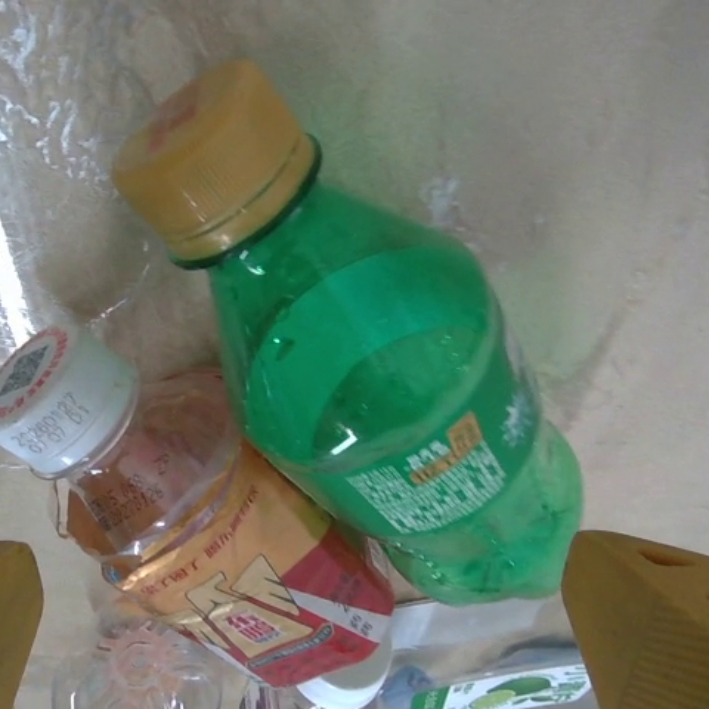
If you cut the photo vertically between the white cap at (x=58, y=401) and the yellow cap at (x=217, y=163), would the yellow cap at (x=217, y=163) be on the left-hand piece?
no
Is the yellow cap at (x=217, y=163) closer to the left or right edge of the photo?
left
If the image's left-right axis were kept as is, which side of the red-labelled bottle at (x=229, y=554) would the white cap at (x=58, y=401) be on: right or left?
left
To stretch a string straight from the camera to one object, which needs the shorter string, the red-labelled bottle at (x=229, y=554) or the yellow cap at (x=217, y=163)?
the yellow cap
If I tell someone to run a cable straight from the camera to one object, which needs more cable, the yellow cap at (x=217, y=163) or the red-labelled bottle at (x=229, y=554)?
the red-labelled bottle
To move the red-labelled bottle at (x=229, y=554) to the centre of the picture, should it be slid left or right?
right
